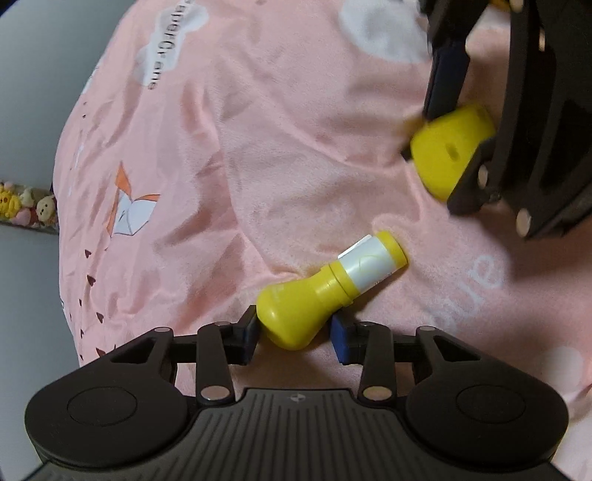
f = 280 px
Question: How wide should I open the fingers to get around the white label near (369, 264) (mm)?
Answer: 22mm.

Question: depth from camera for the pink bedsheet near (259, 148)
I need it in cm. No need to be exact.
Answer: 17cm.

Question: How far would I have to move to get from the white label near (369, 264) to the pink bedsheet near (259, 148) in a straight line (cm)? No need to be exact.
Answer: 10cm.

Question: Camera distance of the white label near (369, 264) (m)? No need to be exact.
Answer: 0.13m.

